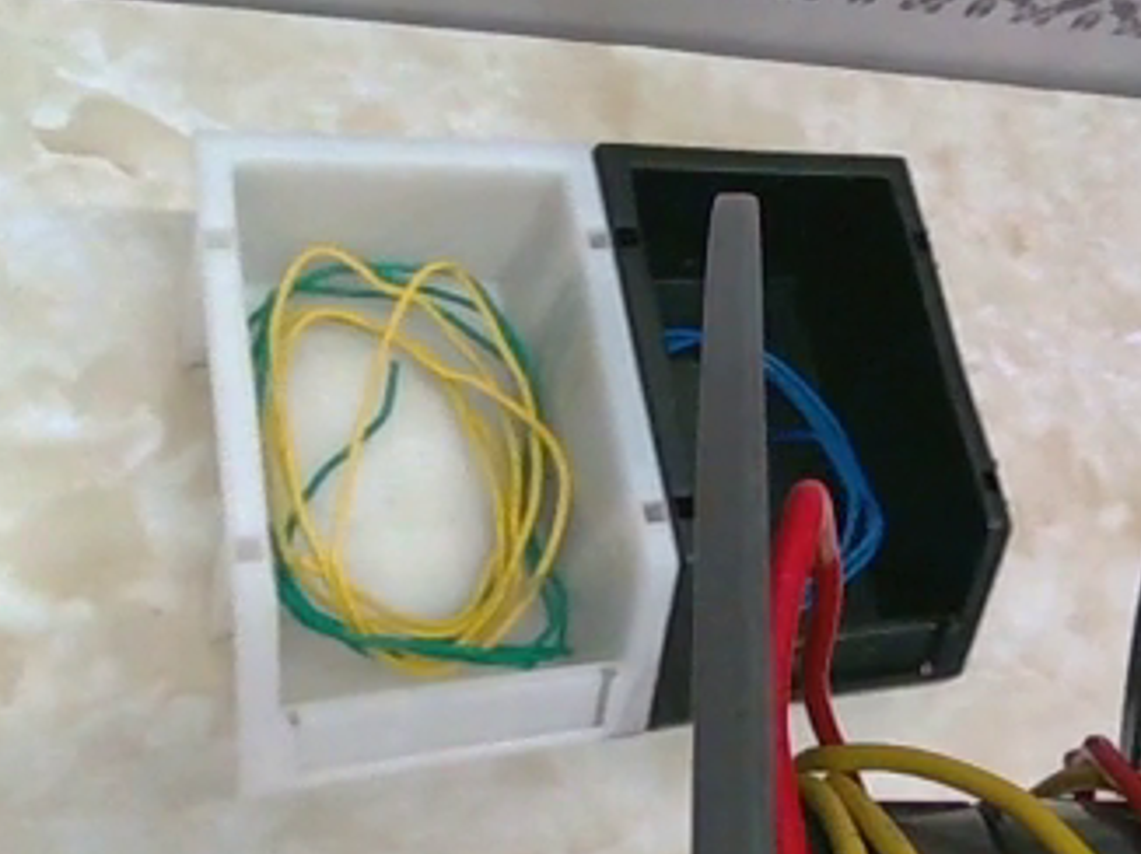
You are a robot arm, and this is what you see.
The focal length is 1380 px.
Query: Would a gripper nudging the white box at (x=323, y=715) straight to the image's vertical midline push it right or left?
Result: Right.
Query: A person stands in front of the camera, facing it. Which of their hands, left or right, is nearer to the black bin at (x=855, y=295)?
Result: Left.
